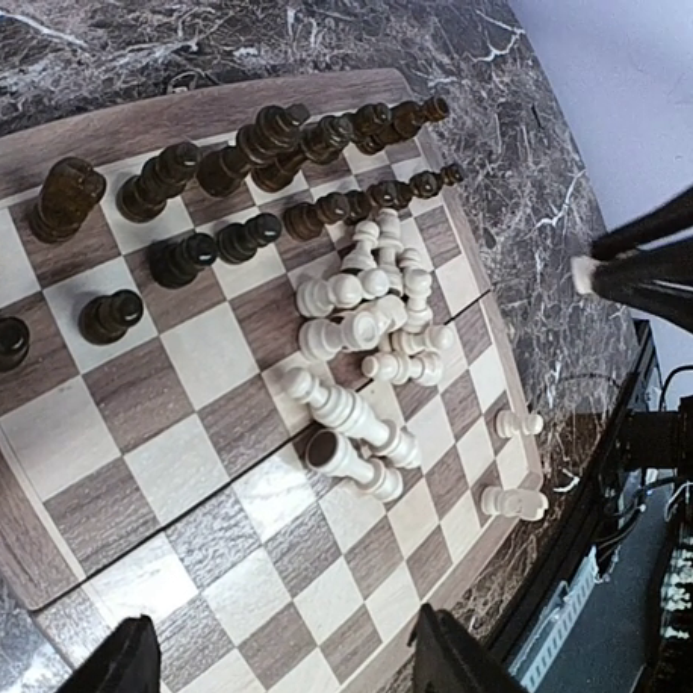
Q1. How far forward must the end effector still travel before its fingertips draw level with the white pawn at pixel <527, 506>? A rough figure will do.
A1. Approx. 0.14m.

Q2. How far forward must the end effector still travel before its fingertips draw level with the cream-white rook at pixel <329, 454>? A rough figure will do.
A2. Approx. 0.10m.

Q3. If I wanted my jaws lined up with the white pawn at pixel <527, 506>, how far would I slide sideways? A rough figure will do.
A3. For the white pawn at pixel <527, 506>: 0.13m right.

Q4. does the gripper need to shift right to line up with the cream-white rook at pixel <329, 454>
A4. Yes.

